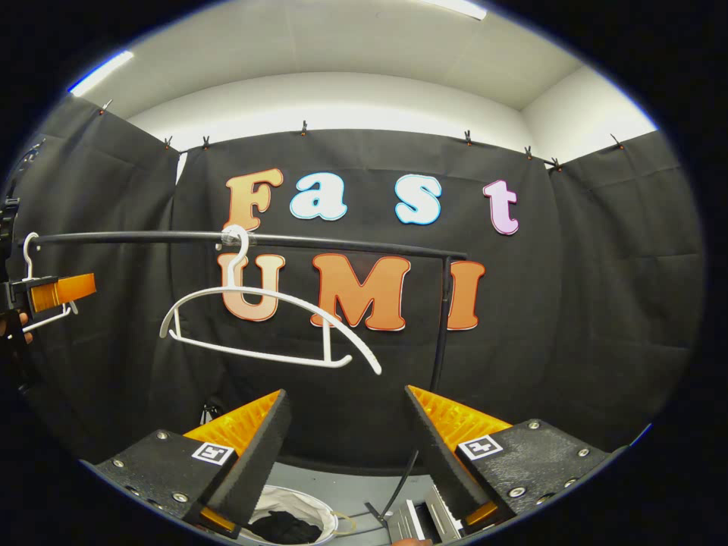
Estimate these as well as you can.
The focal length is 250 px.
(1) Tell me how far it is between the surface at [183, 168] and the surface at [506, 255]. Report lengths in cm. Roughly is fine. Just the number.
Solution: 188
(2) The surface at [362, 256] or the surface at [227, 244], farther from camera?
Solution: surface at [362, 256]
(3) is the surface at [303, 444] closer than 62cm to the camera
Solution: No
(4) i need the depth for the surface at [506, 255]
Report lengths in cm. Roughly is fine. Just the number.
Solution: 97
